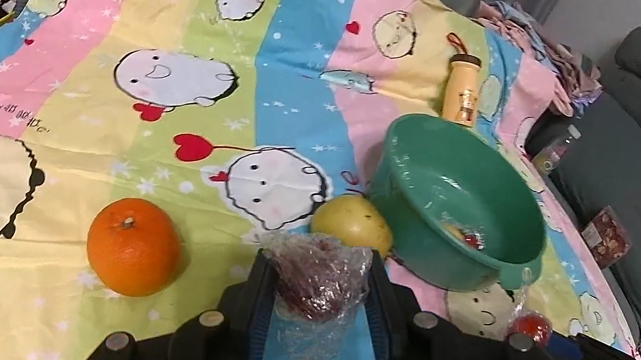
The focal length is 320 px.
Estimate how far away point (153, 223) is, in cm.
17.6
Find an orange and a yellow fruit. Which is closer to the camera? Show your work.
Orange: at (134, 248), depth: about 16.0 cm
Yellow fruit: at (352, 219), depth: about 23.8 cm
Compare the depths: 16.0 < 23.8
Closer: orange
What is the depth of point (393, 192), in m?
0.268
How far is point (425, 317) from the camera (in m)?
0.078
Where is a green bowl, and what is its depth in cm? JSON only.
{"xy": [439, 175], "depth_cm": 39.5}
